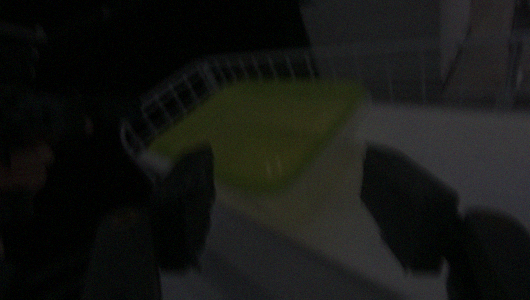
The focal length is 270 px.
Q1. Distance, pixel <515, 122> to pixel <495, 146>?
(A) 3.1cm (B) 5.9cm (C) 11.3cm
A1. B

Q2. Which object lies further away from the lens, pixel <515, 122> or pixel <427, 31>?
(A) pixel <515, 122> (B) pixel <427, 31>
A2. B

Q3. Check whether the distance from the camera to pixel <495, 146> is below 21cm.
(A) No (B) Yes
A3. A

